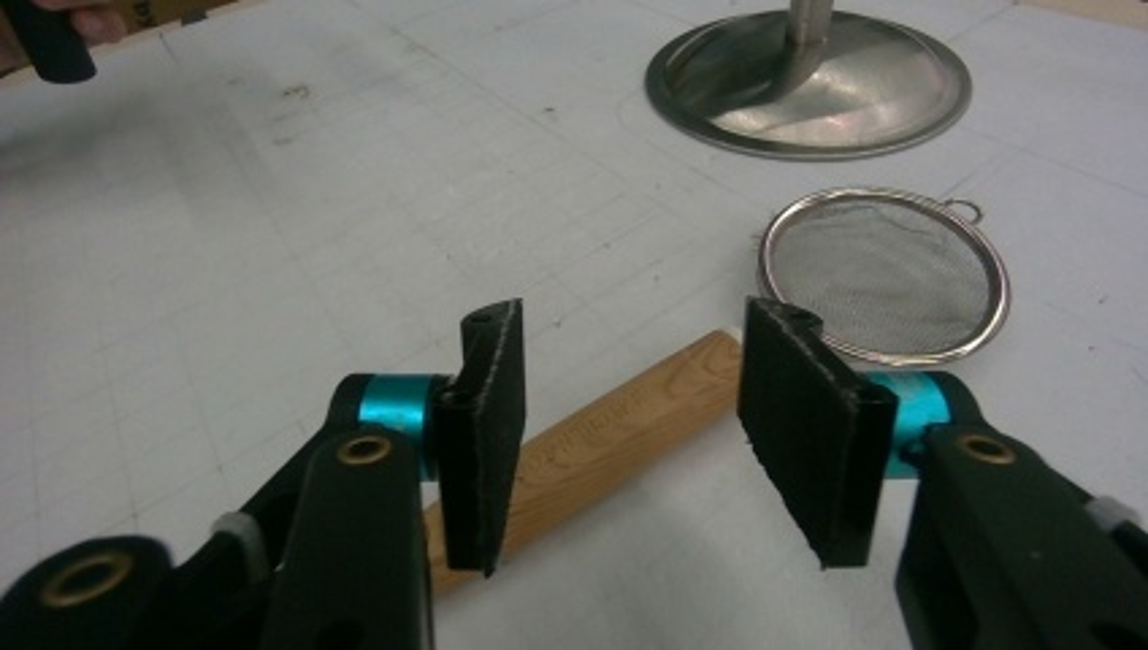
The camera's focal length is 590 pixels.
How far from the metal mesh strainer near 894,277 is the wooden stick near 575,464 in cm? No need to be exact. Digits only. 13
